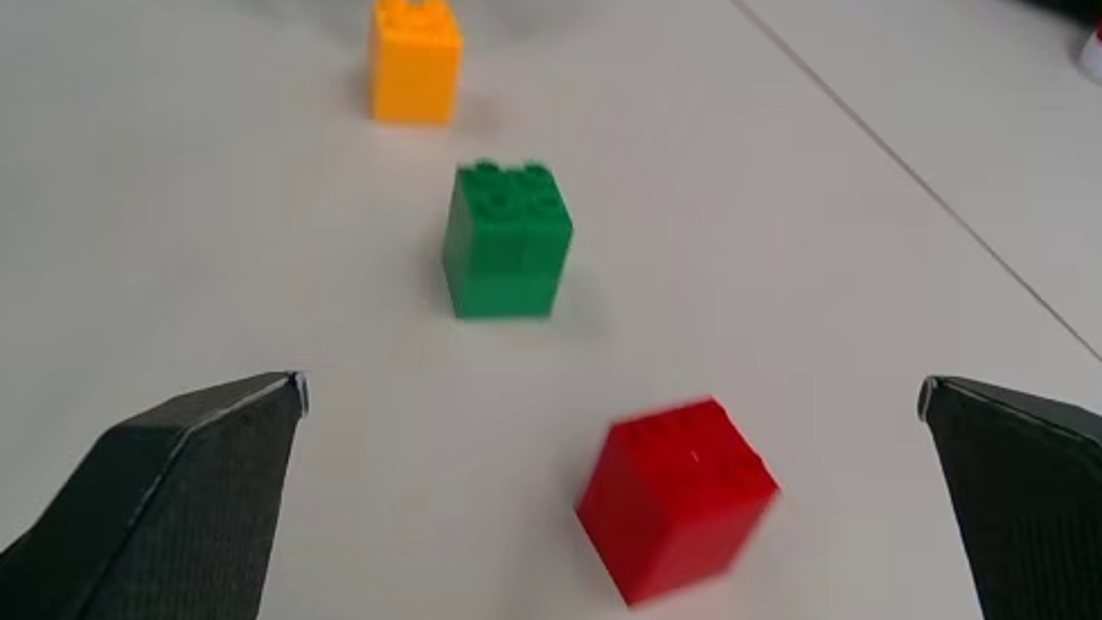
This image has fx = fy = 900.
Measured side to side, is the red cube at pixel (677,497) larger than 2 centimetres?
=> yes
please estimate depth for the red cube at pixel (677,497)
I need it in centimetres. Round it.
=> 20 centimetres
